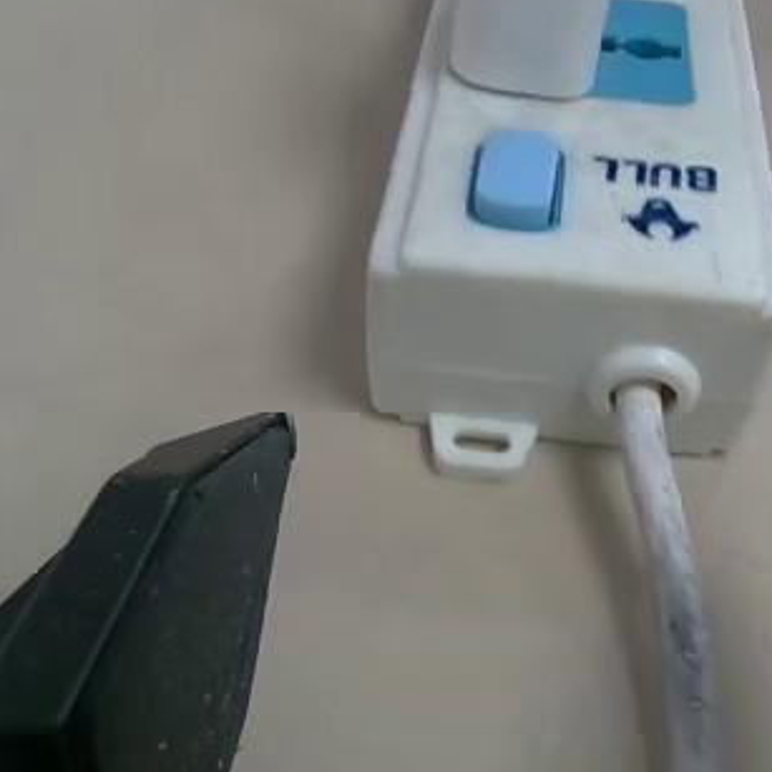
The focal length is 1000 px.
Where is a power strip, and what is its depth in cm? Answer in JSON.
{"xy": [574, 247], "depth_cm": 13.1}
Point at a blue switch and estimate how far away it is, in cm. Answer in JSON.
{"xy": [516, 184], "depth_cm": 13.3}
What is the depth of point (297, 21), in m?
0.22
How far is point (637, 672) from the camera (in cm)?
12.9
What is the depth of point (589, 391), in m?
0.14
